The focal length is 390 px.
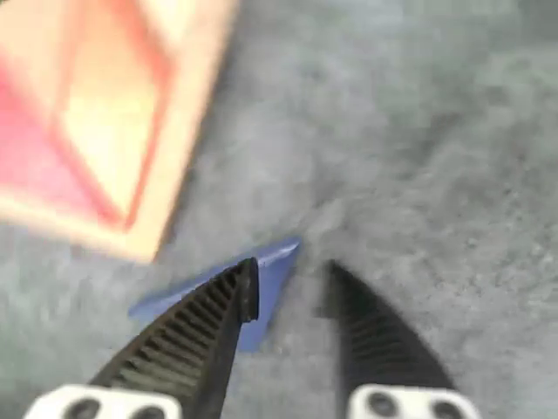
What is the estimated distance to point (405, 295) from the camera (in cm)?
14.2

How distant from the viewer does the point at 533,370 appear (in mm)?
155

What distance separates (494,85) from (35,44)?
0.13 m

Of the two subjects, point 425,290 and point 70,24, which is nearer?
point 70,24

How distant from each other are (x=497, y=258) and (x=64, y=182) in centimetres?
14.2

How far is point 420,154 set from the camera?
0.12 metres

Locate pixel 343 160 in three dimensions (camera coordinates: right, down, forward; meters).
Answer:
(0.022, -0.014, 0.124)

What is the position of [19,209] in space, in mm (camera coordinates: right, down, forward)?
(-78, 1, 122)

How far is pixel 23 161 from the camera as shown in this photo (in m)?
0.12

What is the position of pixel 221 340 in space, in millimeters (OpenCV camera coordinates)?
(-12, 32, 94)

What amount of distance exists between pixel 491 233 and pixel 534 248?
0.055 ft

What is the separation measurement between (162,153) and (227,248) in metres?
0.04

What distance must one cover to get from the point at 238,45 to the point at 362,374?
90mm

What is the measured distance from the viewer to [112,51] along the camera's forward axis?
10.3cm

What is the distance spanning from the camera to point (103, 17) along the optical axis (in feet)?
0.33

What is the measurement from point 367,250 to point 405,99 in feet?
0.17

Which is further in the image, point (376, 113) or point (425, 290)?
point (425, 290)

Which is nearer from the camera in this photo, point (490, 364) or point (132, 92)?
point (132, 92)

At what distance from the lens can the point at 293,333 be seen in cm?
14.9

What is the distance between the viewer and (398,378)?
0.265 feet

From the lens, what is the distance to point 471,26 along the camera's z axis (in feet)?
0.36
